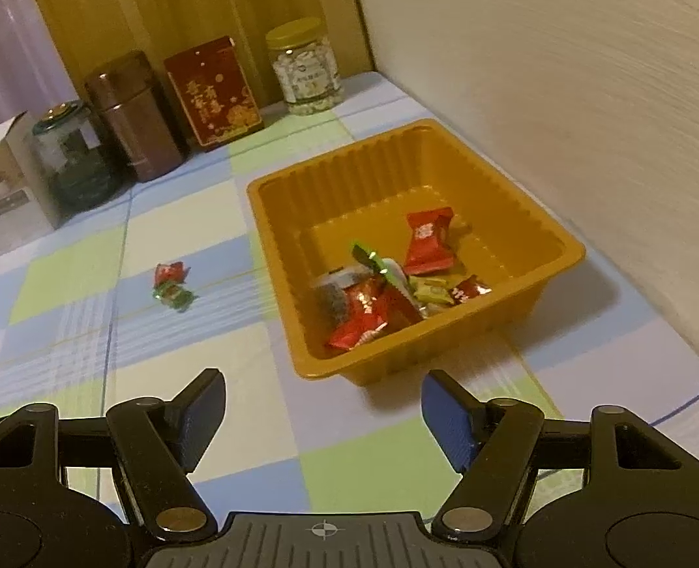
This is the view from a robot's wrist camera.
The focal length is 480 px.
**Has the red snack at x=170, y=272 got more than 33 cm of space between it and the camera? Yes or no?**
Yes

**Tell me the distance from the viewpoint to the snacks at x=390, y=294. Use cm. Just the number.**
32.7

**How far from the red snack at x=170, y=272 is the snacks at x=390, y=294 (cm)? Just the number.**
28.1

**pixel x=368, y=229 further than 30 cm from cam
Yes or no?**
Yes

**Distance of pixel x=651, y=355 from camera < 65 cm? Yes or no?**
Yes

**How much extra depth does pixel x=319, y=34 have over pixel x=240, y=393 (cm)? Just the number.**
29.4

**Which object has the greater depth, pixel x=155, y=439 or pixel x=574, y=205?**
pixel x=574, y=205

